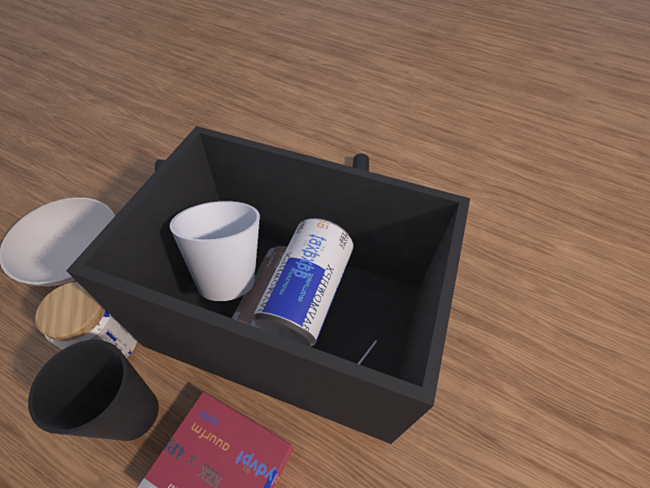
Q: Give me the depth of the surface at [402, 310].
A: The camera is 474mm from the surface at [402, 310].
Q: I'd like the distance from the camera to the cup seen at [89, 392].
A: Its depth is about 365mm.
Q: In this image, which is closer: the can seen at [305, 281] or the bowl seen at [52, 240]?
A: Going with the can.
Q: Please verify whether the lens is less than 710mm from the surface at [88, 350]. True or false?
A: true
